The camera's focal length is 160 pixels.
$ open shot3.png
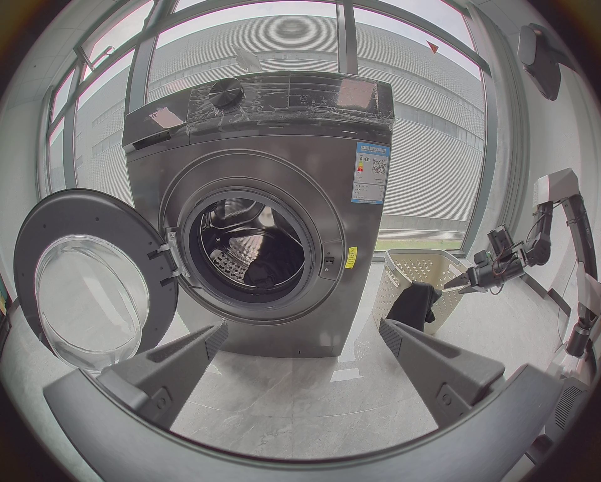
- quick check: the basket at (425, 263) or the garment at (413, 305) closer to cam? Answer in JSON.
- {"estimate": "garment"}
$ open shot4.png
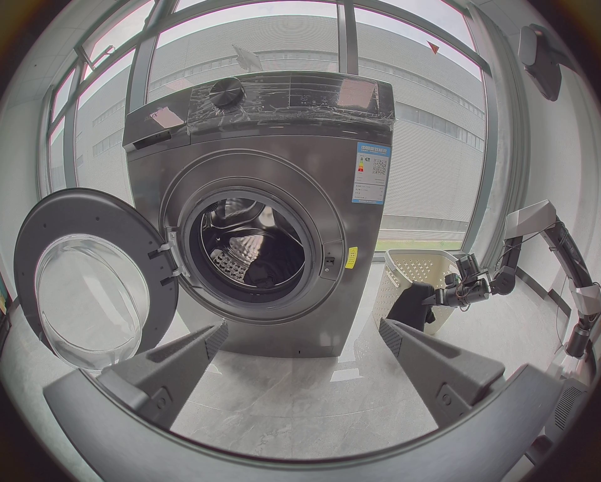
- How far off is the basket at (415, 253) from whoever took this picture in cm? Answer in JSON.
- {"estimate_cm": 66.9}
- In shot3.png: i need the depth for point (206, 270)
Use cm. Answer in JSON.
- {"estimate_cm": 42.3}
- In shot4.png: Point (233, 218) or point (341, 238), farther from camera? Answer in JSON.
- {"estimate": "point (233, 218)"}
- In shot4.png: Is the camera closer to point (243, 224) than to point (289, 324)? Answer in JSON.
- {"estimate": false}
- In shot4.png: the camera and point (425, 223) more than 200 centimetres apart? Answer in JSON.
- {"estimate": false}
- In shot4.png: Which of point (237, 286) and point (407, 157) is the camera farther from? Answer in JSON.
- {"estimate": "point (407, 157)"}
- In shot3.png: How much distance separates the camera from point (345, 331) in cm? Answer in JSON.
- {"estimate_cm": 47.2}
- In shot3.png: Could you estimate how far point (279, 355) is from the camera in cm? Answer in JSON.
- {"estimate_cm": 54.0}
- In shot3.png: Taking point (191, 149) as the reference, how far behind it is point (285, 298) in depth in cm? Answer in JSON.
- {"estimate_cm": 16.0}
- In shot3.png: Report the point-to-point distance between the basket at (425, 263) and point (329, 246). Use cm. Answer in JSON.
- {"estimate_cm": 66.4}
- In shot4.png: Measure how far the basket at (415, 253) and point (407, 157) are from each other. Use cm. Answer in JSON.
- {"estimate_cm": 75.6}
